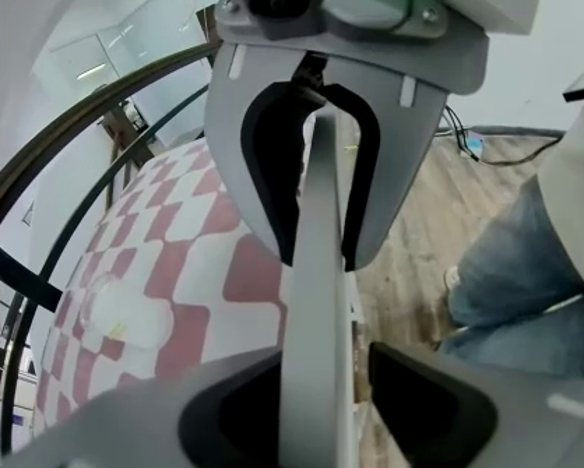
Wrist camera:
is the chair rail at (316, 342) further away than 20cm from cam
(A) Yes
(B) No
B
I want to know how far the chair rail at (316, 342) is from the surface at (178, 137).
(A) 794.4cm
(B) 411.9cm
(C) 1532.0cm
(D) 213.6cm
B
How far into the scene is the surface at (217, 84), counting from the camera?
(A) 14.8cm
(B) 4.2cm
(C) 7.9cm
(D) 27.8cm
C
